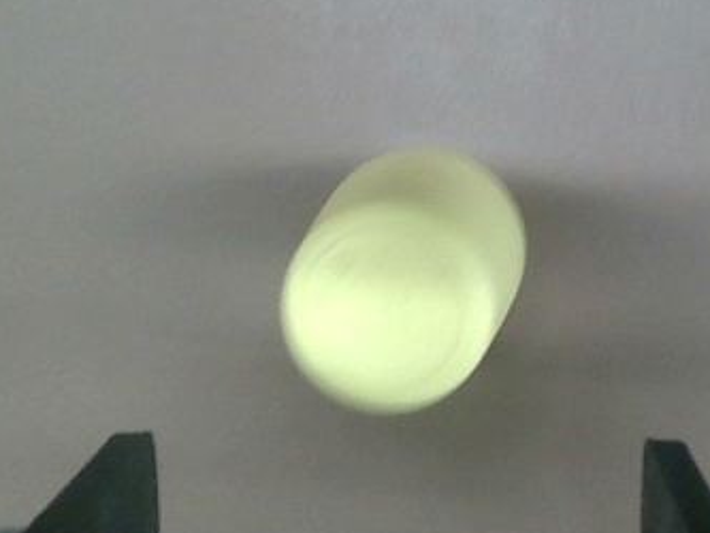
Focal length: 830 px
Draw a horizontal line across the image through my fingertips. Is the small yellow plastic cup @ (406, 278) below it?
No.
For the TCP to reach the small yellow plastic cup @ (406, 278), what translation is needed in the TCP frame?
0.3 centimeters to the left, 2.2 centimeters up, 5.6 centimeters forward.
